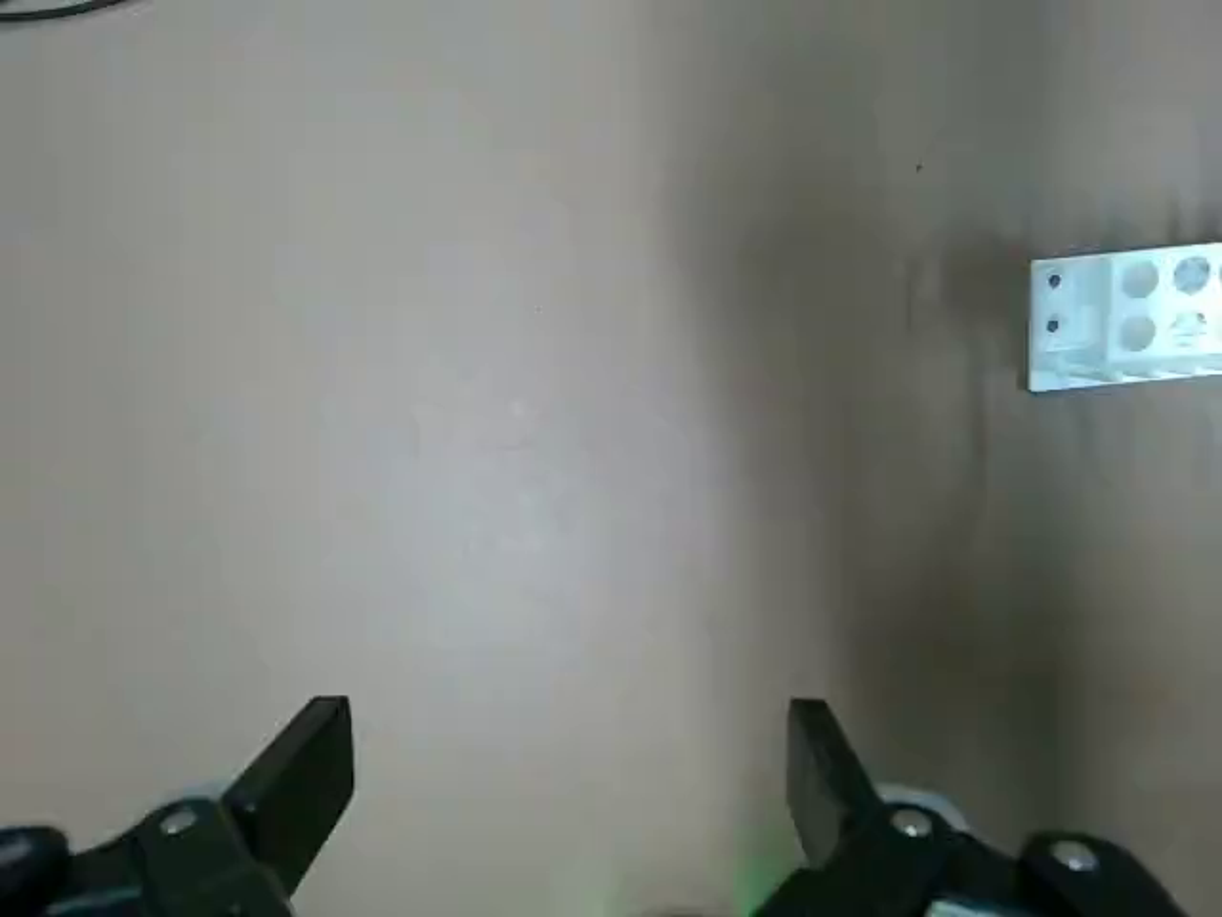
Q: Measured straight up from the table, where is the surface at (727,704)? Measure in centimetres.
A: It's 0.0 centimetres up.
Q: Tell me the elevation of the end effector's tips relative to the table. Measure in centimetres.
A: I'd estimate 43.4 centimetres.
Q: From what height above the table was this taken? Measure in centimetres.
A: It's 57.3 centimetres up.
